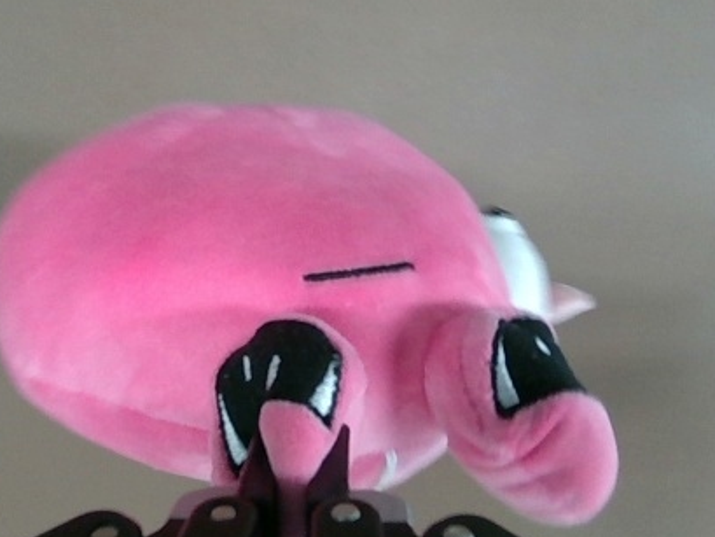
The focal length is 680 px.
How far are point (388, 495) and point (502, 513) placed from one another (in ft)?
1.982

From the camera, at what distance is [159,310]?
18.8 centimetres

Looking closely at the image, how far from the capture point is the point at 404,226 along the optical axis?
0.203 meters

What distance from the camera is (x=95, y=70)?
19.24 inches

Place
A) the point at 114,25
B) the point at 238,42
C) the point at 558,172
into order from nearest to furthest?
1. the point at 114,25
2. the point at 238,42
3. the point at 558,172

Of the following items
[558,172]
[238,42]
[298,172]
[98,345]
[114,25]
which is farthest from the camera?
[558,172]

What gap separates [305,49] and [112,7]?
0.494 ft

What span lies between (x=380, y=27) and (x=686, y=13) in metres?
0.341

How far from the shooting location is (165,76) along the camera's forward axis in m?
0.508

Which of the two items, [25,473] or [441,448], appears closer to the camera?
[441,448]

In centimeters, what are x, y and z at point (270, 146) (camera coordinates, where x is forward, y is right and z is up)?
(21.6, -2.8, 4.0)

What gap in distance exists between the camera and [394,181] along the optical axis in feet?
0.711

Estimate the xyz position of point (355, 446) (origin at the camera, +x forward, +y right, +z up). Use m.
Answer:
(0.177, -0.001, -0.046)

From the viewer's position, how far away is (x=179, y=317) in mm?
187

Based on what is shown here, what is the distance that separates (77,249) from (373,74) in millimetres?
418

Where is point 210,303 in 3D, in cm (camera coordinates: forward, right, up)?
(18.7, -4.1, -0.9)

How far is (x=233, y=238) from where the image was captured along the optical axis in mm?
194

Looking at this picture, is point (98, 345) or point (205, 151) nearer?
point (98, 345)

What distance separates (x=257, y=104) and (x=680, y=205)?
47.0cm

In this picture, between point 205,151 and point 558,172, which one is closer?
point 205,151

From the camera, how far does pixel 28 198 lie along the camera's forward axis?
0.205 metres

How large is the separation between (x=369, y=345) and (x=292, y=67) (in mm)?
406

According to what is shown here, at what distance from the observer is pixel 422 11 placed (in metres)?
0.573
